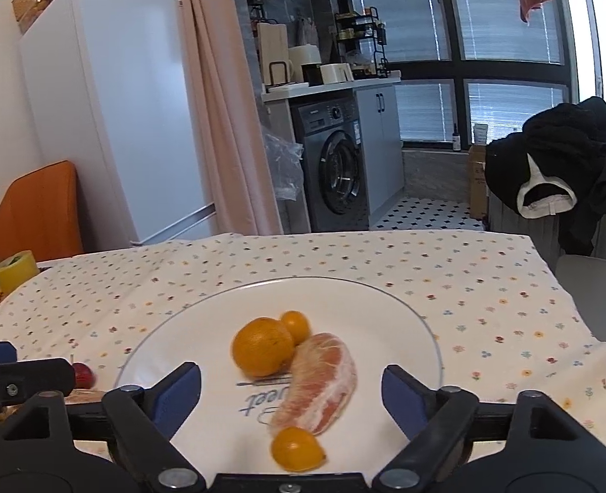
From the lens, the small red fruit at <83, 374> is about 0.265 m away.
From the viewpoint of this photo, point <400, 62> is 2.477 m away.
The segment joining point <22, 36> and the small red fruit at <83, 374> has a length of 1.465 m.
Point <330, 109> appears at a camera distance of 1.790 m.
